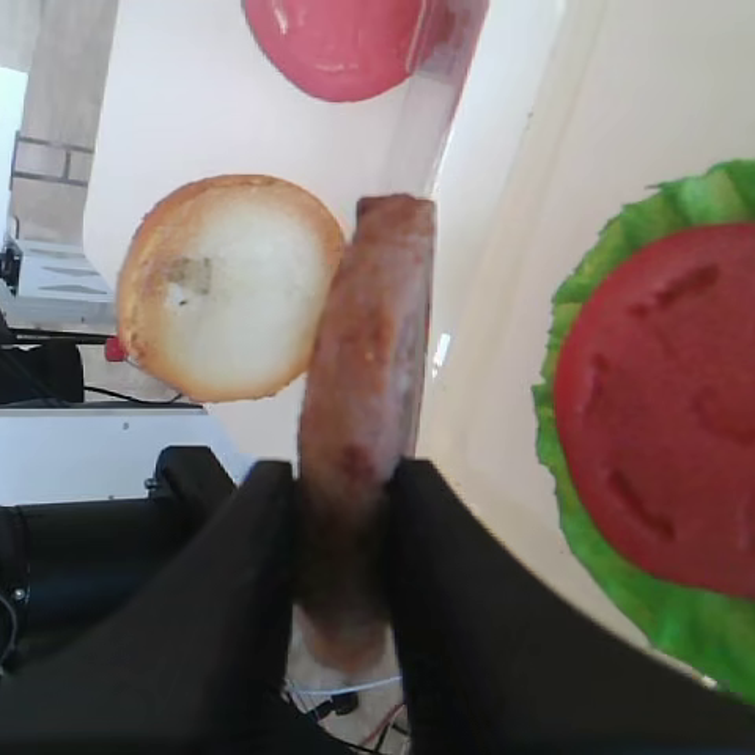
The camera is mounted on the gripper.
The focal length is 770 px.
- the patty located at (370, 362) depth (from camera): 11.0 cm
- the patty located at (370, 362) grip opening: 1.7 cm
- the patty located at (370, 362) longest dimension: 7.5 cm
